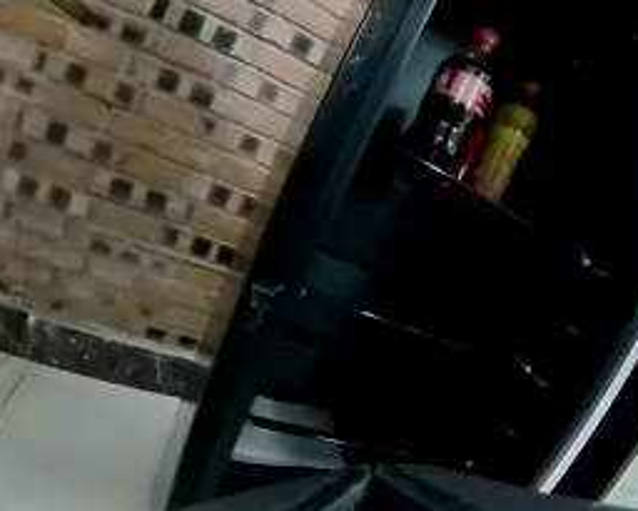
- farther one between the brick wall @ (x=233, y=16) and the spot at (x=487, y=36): the brick wall @ (x=233, y=16)
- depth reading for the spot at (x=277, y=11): 733 mm
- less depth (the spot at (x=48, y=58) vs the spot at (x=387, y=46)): the spot at (x=387, y=46)
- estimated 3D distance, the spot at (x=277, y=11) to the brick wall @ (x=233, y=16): 95 mm
